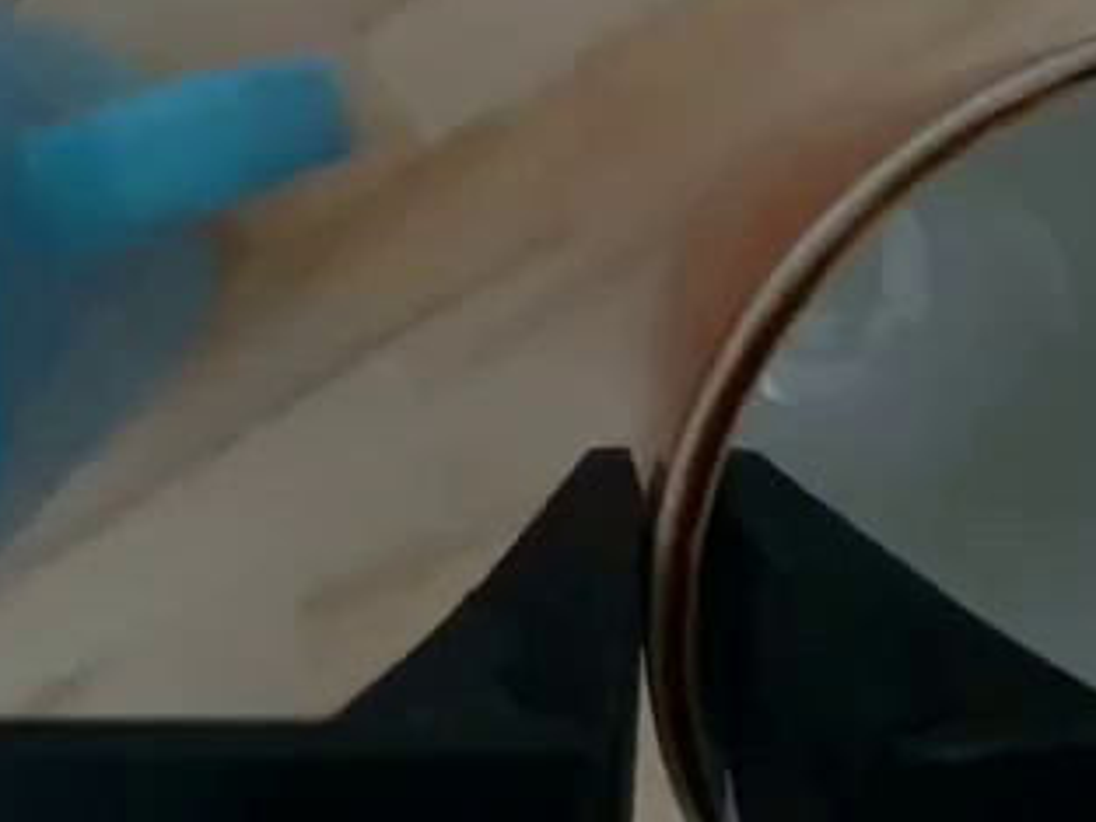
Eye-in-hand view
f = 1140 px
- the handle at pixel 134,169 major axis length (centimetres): 3.2
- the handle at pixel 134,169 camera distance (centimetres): 11.6
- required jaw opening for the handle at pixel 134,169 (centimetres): 1.3
